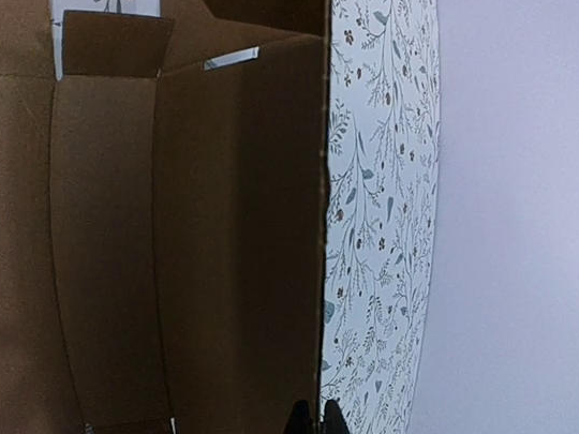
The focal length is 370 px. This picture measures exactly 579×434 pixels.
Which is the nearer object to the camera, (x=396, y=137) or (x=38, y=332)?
(x=38, y=332)

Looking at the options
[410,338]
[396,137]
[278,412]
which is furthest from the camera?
[410,338]

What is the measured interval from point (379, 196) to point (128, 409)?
32.6 centimetres

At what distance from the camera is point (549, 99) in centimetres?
46.4

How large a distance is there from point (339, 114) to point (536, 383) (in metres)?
0.58

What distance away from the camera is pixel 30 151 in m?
0.13

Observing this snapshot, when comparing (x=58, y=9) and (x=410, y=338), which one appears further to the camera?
(x=410, y=338)

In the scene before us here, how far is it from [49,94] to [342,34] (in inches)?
10.47

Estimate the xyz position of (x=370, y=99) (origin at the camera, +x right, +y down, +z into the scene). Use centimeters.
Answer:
(8.4, -12.5, 36.7)

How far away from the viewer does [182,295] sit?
0.17 m

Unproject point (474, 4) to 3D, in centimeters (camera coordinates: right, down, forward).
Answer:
(32.0, -38.0, 51.4)

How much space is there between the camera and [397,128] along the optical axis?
431 mm

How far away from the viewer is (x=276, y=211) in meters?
0.12

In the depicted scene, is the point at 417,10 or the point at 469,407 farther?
the point at 469,407

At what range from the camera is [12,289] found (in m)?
0.13

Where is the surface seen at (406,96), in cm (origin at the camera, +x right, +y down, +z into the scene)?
(15.4, -16.0, 45.0)

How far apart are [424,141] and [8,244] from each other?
521 mm

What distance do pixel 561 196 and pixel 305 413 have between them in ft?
1.93

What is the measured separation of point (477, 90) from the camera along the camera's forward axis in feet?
1.76

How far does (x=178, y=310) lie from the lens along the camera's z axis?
0.18 m

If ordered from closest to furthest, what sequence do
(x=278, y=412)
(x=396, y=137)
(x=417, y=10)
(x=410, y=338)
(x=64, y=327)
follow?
(x=278, y=412) → (x=64, y=327) → (x=396, y=137) → (x=417, y=10) → (x=410, y=338)

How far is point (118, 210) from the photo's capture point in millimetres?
173

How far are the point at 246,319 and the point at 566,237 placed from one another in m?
0.56
